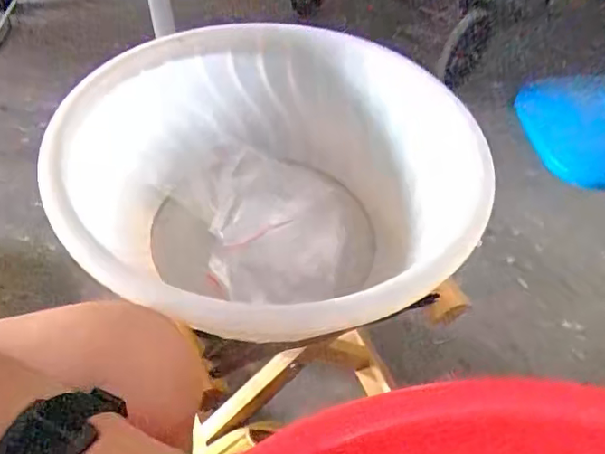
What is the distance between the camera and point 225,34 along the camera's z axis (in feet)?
1.685

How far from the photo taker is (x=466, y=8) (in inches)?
42.26

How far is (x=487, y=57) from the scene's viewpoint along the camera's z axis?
1.126 m

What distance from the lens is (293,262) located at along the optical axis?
526mm

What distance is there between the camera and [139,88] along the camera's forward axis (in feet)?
1.896

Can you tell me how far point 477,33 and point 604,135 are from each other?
29.2 cm

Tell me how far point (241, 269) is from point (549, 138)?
0.772m

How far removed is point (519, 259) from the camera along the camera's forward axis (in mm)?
913

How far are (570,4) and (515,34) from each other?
22.4 cm

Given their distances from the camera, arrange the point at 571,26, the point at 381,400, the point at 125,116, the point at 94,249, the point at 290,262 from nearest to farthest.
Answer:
the point at 381,400 < the point at 94,249 < the point at 290,262 < the point at 125,116 < the point at 571,26

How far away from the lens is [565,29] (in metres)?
1.304

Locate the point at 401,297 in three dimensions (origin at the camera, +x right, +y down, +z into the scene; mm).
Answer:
(66, 47, 392)

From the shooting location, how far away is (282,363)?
0.649 m

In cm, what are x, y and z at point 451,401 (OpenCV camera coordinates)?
(7.6, 8.9, 30.0)

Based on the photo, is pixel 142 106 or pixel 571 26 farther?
pixel 571 26

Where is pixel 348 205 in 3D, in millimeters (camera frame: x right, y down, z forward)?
(45, -21, 576)

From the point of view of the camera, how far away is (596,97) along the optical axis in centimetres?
106.4

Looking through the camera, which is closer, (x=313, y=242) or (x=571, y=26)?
(x=313, y=242)

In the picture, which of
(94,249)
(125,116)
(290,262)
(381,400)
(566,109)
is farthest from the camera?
(566,109)

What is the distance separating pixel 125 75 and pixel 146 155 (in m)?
0.110

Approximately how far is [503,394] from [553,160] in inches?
34.43

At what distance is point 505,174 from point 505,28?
0.349m

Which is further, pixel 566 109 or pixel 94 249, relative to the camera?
pixel 566 109
